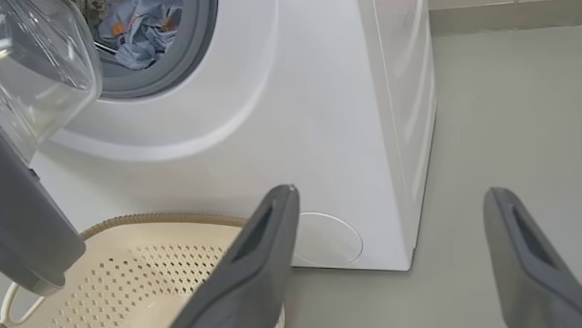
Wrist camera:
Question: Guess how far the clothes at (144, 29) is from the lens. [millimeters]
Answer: About 562 mm

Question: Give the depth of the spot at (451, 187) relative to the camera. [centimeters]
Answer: About 69 cm

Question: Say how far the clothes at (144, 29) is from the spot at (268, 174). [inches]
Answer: About 9 in

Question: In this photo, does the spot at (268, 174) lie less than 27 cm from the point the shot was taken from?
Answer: No

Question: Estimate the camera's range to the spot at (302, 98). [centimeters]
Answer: About 45 cm

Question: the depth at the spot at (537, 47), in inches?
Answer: About 38 in

